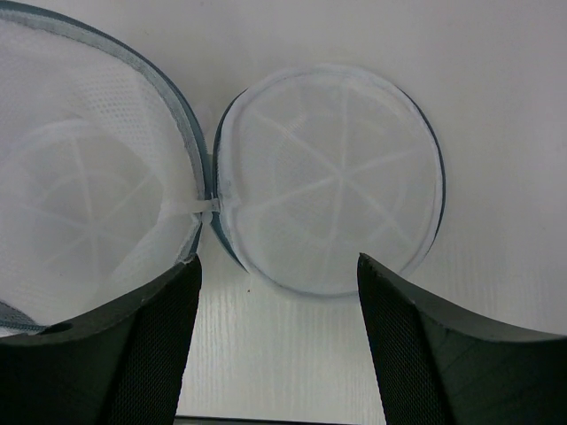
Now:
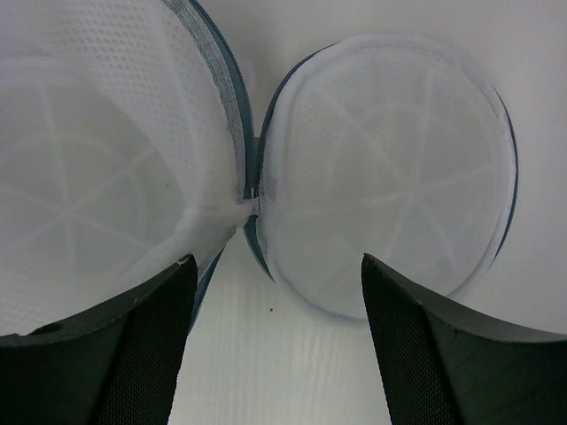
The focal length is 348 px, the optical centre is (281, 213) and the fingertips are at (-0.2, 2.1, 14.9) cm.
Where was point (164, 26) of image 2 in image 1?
[137, 83]
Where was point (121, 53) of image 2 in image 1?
[115, 106]
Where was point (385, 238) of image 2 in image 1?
[329, 217]
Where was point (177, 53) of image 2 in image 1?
[146, 100]
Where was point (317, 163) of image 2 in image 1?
[261, 166]
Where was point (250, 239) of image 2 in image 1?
[217, 233]
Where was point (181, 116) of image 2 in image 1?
[155, 143]
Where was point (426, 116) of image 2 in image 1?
[345, 118]
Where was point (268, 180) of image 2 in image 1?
[223, 184]
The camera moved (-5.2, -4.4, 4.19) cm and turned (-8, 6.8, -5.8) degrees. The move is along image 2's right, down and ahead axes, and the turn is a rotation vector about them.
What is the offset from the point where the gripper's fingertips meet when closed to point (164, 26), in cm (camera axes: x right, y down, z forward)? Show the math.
Match in image 1: (137, 83)
Lens distortion: small
Without the rotation = (137, 83) rotated by (8, -6.8, 5.8) degrees = (92, -4)
Shift in x = 92 - 164 = -72 px
Pixels from centre = 92 - 281 = -189 px
Depth = (focal length * move right - pixels from centre * move ahead) / shift = (348 * (-5.2) - (-189) * 4.19) / (-72) = (-1809.6 - (-791.91)) / (-72) = -1017.69 / (-72) = 14.1 cm
Right of the camera ~ -4.9 cm
Down from the camera ~ -7.7 cm
From the fingertips = (right, down, depth) - fingertips = (-4.9, -7.7, 14.1) - (-0.2, 2.1, 14.9) = (-4.7, -9.8, -0.8) cm
Between the fingers? no
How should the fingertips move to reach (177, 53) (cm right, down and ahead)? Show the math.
Match in image 1: (146, 100)
Lens distortion: small
Without the rotation = (146, 100) rotated by (8, -6.8, 5.8) degrees = (102, 18)
Shift in x = 102 - 177 = -75 px
Pixels from centre = 102 - 281 = -179 px
Depth = (focal length * move right - pixels from centre * move ahead) / shift = (348 * (-5.2) - (-179) * 4.19) / (-75) = (-1809.6 - (-750.01)) / (-75) = -1059.59 / (-75) = 14.1 cm
Right of the camera = (x - centre x) * depth / focal length = (177 - 281) * 14.1 / 348 = -4.2 cm
Down from the camera = (y - centre y) * depth / focal length = (53 - 213) * 14.1 / 348 = -6.5 cm
From the fingertips = (right, down, depth) - fingertips = (-4.2, -6.5, 14.1) - (-0.2, 2.1, 14.9) = (-4.0, -8.6, -0.8) cm
Between the fingers? no
